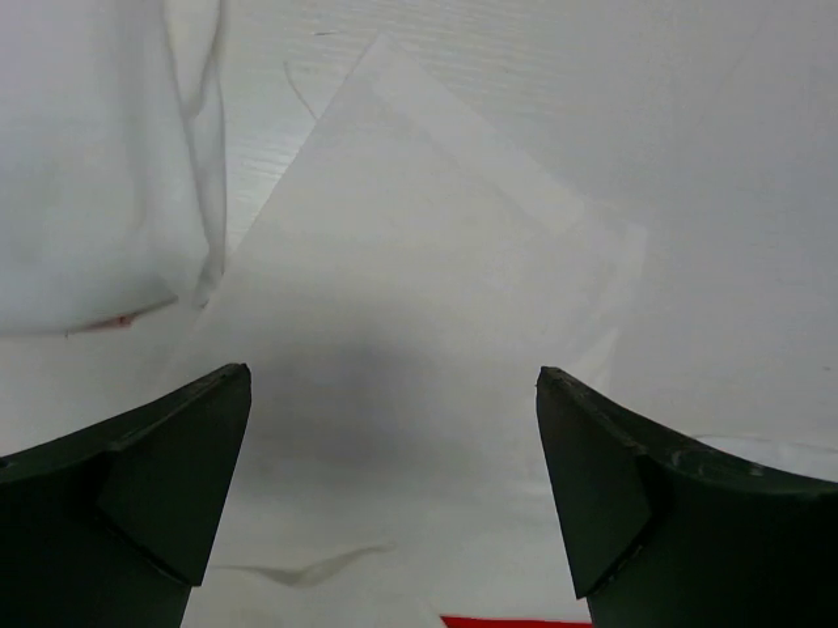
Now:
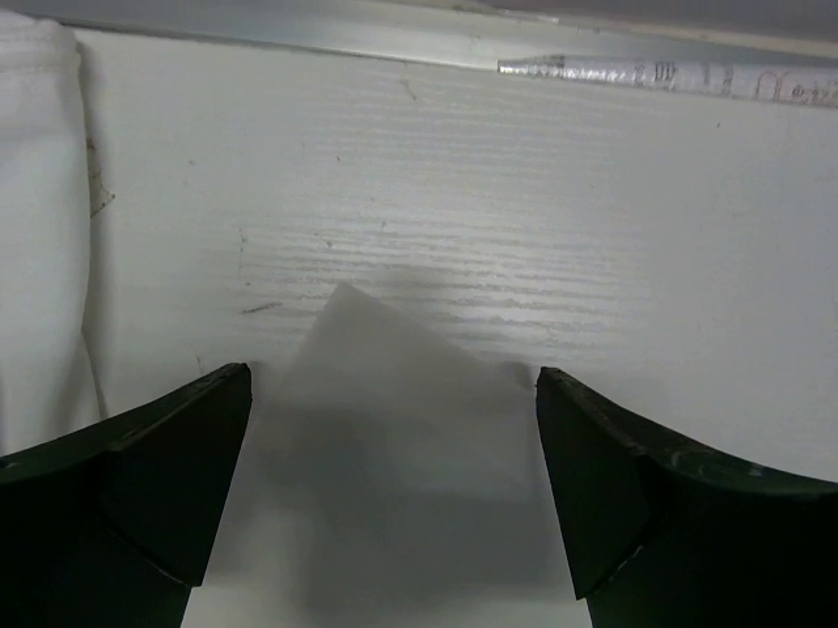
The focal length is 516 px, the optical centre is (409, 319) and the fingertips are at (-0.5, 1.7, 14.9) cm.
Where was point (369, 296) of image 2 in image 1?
[403, 47]
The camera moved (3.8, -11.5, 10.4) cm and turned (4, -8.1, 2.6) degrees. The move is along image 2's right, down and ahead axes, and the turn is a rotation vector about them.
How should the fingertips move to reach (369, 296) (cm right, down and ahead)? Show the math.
In image 1: (403, 47)
Lens distortion: small
Without the rotation = (403, 47) rotated by (-4, 8.1, -2.6) degrees = (464, 89)
Disparity in y = 89 − 296 = -207 px
Pixels from centre = 89 − 319 = -230 px
Depth = (focal length × move down − pixels from centre × move ahead) / disparity = (516 × (-11.5) − (-230) × 10.4) / (-207) = (-5934 − (-2392)) / (-207) = -3542 / (-207) = 17.1 cm
Right of the camera = (x − centre x) × depth / focal length = (369 − 409) × 17.1 / 516 = -1.3 cm
Down from the camera = (y − centre y) × depth / focal length = (296 − 319) × 17.1 / 516 = -0.8 cm
From the fingertips = (right, down, depth) − fingertips = (-1.3, -0.8, 17.1) − (-0.5, 1.7, 14.9) = (-0.8, -2.5, 2.2) cm
Would the fingertips close on that exact spot? no
